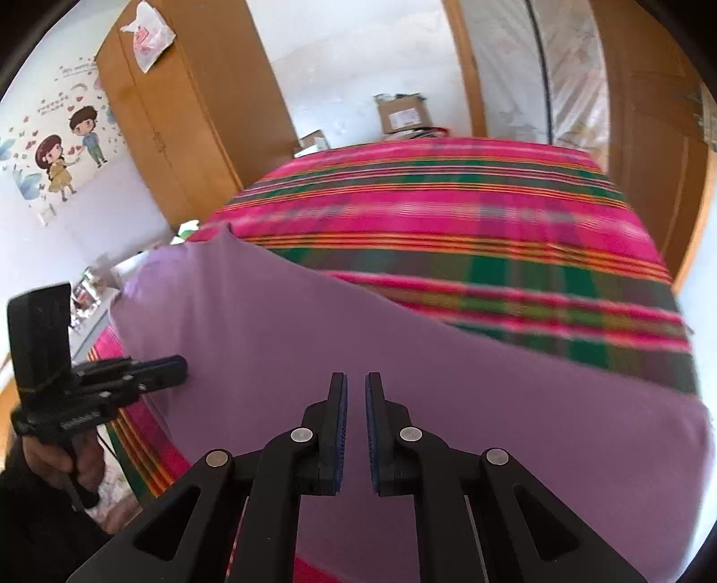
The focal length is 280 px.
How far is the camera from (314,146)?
1.273 meters

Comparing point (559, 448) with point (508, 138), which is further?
point (508, 138)

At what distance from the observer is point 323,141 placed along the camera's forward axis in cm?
130.0

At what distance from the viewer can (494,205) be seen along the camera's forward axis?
0.857ft

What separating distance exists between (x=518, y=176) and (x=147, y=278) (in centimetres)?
60.5

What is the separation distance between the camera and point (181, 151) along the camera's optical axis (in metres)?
0.969

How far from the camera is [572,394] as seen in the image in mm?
109

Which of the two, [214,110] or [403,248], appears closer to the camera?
[403,248]

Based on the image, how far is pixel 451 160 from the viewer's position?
15.39 inches

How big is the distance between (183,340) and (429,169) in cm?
40.0

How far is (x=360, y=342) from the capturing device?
17.2 cm

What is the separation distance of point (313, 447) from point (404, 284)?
16.0 cm

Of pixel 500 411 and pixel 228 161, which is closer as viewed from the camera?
pixel 500 411

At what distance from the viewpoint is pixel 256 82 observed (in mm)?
979

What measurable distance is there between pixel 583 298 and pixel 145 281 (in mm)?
573

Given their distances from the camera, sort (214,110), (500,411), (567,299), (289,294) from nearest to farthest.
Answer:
1. (500,411)
2. (567,299)
3. (289,294)
4. (214,110)

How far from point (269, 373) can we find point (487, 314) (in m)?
0.153

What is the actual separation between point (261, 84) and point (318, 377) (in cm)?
153.9

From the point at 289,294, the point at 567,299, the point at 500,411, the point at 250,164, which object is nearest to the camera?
the point at 500,411

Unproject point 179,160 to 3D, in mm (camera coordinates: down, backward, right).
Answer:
(-729, -1017, -882)

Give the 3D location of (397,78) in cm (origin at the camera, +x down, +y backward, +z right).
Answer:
(-106.8, -94.6, 18.7)

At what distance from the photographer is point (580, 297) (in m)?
0.153

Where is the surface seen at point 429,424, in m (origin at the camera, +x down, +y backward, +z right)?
(0.059, -0.128, 0.037)
